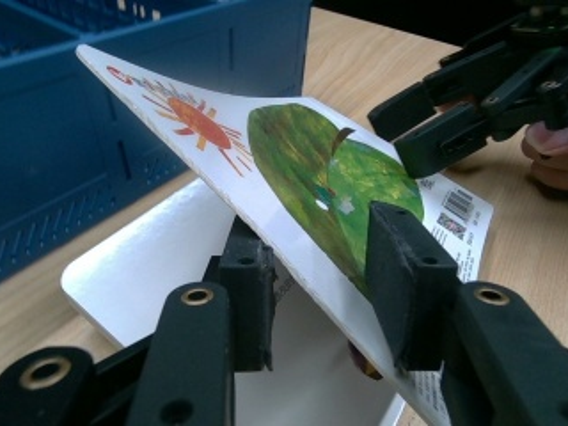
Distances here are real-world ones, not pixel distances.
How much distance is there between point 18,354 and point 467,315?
0.16m

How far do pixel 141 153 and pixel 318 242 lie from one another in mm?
136

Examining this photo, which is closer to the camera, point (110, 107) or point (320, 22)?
point (110, 107)

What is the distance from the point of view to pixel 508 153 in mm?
288

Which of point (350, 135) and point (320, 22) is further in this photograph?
point (320, 22)

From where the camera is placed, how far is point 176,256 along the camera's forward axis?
17.7cm

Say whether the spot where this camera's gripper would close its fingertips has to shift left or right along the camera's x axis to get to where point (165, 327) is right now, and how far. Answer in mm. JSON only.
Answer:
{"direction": "left", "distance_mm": 29}

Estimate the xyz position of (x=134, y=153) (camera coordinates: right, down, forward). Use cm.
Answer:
(-7.7, -3.1, 19.7)

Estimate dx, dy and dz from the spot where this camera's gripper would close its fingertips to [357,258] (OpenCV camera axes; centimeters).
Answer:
(1.2, 0.7, 0.2)

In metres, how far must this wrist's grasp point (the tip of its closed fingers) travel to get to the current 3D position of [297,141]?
0.07

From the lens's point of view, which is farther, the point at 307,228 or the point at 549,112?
the point at 549,112

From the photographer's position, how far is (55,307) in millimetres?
164

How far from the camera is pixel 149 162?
0.21 meters

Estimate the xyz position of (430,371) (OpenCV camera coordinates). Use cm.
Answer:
(3.3, 3.6, 8.7)

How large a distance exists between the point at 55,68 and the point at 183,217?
3.32 inches

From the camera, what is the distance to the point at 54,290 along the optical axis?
6.71 inches

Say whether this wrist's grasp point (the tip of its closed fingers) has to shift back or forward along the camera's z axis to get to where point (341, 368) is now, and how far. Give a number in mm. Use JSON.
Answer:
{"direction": "forward", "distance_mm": 42}

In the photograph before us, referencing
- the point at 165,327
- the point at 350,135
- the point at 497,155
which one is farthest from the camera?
the point at 497,155

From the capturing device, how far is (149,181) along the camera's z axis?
0.22m

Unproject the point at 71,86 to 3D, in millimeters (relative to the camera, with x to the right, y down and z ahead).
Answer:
(-87, -52, 155)

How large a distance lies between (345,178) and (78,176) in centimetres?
12.3

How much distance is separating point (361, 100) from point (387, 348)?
0.922 feet

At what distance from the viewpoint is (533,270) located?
20.3 cm

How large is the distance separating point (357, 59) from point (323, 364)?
13.31 inches

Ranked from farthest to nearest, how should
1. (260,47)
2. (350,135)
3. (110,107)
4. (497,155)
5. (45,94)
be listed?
1. (497,155)
2. (260,47)
3. (350,135)
4. (110,107)
5. (45,94)

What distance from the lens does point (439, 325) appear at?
0.08m

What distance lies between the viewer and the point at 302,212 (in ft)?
0.38
